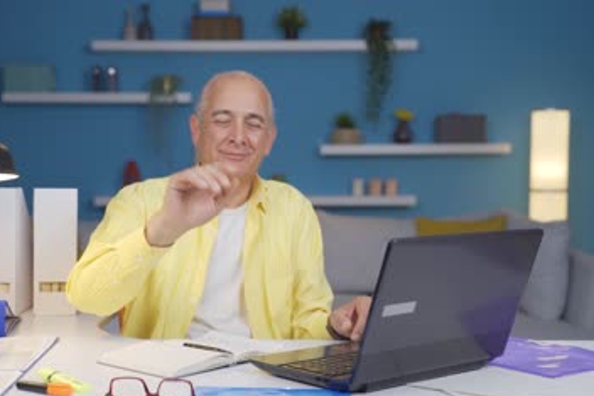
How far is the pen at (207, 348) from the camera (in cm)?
150.7
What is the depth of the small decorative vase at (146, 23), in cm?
479.3
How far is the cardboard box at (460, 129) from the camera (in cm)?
481.6
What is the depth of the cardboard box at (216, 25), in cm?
478.9
